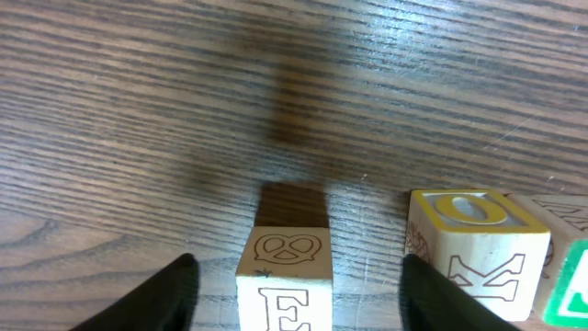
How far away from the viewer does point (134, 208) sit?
12.0 centimetres

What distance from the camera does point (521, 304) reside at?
8.6 cm

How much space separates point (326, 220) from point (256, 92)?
0.054 m

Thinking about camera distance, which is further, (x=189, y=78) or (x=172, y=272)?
(x=189, y=78)

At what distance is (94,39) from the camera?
100 mm

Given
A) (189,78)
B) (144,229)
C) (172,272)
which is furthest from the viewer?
(144,229)

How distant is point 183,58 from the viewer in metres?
0.100

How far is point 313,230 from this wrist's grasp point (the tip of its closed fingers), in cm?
2.1

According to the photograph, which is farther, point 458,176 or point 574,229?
point 458,176

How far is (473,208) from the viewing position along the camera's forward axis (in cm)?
9.4

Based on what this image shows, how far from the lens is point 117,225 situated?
123 millimetres

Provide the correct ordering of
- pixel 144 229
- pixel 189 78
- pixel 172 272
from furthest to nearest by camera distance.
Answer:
pixel 144 229 > pixel 189 78 > pixel 172 272

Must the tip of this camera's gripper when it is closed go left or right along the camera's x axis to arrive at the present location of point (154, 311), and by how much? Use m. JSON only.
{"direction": "left", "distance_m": 0.031}

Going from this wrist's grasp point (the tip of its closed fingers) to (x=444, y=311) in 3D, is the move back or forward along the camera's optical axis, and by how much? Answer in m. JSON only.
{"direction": "back", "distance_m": 0.028}

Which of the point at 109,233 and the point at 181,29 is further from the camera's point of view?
the point at 109,233

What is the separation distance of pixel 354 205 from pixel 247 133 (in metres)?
0.048

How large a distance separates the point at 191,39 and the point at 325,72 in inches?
1.79

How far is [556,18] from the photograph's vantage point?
0.088 meters

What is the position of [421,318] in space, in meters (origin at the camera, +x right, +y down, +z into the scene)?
(0.034, 0.041, 0.079)

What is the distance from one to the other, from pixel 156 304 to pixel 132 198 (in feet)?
0.207

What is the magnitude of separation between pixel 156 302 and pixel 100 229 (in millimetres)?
75

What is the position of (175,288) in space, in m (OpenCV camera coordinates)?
(-0.032, 0.032, 0.079)

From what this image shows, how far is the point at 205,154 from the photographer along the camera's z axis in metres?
0.110

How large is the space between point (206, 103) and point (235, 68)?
16mm

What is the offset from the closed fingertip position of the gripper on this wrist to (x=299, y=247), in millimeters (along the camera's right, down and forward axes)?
(3, -6, 8)

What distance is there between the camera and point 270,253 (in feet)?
0.329

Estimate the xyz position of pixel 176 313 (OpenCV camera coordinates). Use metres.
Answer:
(-0.033, 0.040, 0.081)
